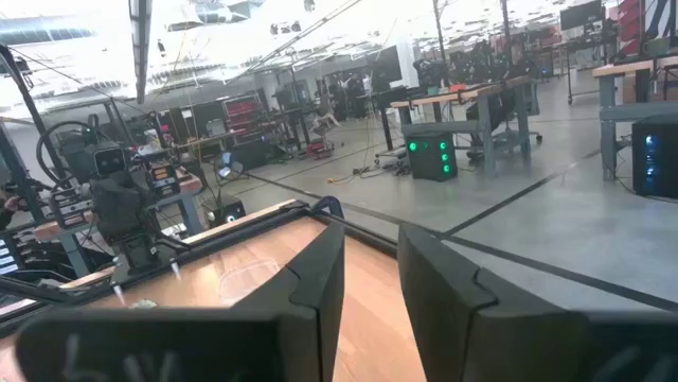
**Question:** Tell me by how much the spot at pixel column 646, row 27 is farther from the camera than the spot at pixel column 25, row 200. (Unit: m) Just the number.
**Answer:** 0.36

**Question:** How far from the camera would you say the spot at pixel column 103, row 144 is (m)? Just the number.
**Answer:** 0.57

**Question:** how far apart the spot at pixel column 646, row 27 and the spot at pixel column 25, row 200
(Unit: m) Just the number.
**Answer:** 3.60

**Question:** the depth at the spot at pixel column 641, row 276 (m)? Just the number.
**Answer:** 1.58

**Question:** Estimate how far from the lens the spot at pixel column 434, row 259 is. (Unit: m) Just the number.
**Answer:** 0.08

**Question:** I'm trying to figure out if the spot at pixel column 68, row 19 or the spot at pixel column 590, row 242 is closer to the camera. Which?
**Answer:** spot at pixel column 590, row 242

